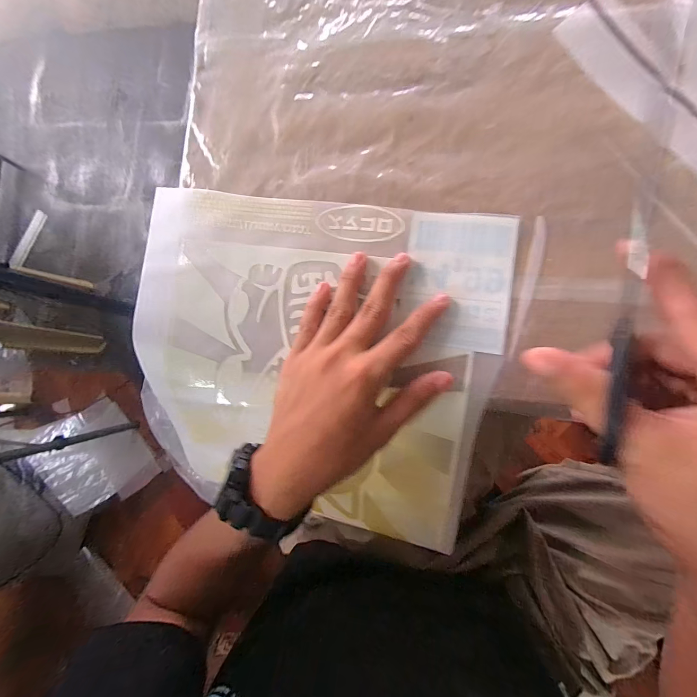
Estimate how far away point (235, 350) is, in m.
0.24
